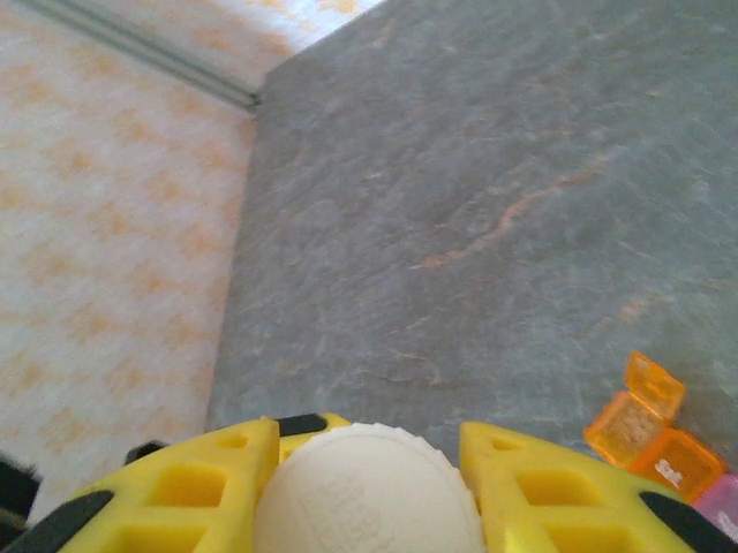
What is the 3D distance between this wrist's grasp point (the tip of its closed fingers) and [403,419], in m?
0.309

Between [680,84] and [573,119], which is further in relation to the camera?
[573,119]

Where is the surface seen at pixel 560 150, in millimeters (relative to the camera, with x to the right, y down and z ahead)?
(137, -90, 329)

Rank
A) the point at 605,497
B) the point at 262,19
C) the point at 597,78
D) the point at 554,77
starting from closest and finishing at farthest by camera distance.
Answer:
the point at 605,497, the point at 597,78, the point at 554,77, the point at 262,19

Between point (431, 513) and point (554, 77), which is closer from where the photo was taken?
point (431, 513)

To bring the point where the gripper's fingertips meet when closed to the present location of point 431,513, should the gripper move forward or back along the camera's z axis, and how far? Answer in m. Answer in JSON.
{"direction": "back", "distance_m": 0.020}

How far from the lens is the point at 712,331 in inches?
9.66

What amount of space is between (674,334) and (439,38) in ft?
1.119

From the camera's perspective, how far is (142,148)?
2.170ft

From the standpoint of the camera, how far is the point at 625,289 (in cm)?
28.0

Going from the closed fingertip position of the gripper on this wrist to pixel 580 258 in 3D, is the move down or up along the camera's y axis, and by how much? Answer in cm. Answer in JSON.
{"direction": "up", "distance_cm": 4.5}

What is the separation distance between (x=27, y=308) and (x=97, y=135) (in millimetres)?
249

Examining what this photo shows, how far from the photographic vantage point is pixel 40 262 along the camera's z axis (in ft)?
1.889

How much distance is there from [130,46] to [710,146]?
0.701m

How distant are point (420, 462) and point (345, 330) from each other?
1.268ft

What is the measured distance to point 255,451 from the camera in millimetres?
75

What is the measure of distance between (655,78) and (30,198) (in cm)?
68.1

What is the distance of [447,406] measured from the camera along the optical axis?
1.173 ft

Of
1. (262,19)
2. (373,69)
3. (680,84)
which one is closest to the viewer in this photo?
(680,84)

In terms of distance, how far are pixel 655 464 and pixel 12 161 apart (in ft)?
2.363

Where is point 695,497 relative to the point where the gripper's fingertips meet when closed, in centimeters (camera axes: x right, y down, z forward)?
(15.8, 7.5, 12.6)

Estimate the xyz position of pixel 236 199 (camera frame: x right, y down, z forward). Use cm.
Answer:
(-23.2, -12.4, 76.5)

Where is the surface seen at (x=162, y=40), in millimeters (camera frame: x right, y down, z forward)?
(-309, -339, 653)

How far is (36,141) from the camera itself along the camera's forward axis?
573 millimetres

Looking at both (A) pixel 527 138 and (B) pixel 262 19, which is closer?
(A) pixel 527 138

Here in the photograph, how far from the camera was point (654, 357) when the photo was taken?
0.861ft

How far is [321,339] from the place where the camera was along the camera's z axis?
48.6cm
